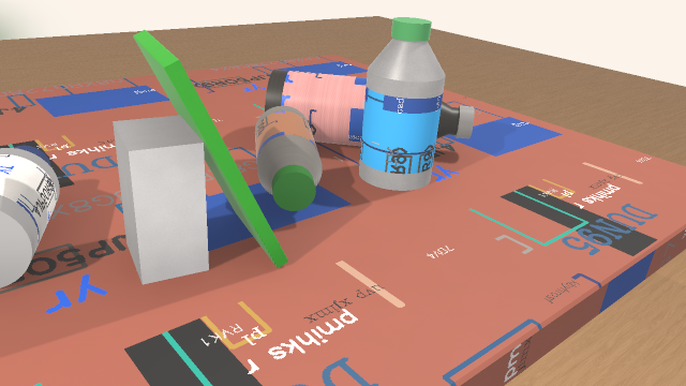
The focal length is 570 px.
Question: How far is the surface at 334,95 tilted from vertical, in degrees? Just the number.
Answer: 40

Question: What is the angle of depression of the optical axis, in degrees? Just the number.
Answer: 26

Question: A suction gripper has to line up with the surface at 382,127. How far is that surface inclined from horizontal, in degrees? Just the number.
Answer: 90

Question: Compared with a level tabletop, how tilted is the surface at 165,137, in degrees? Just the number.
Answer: 0

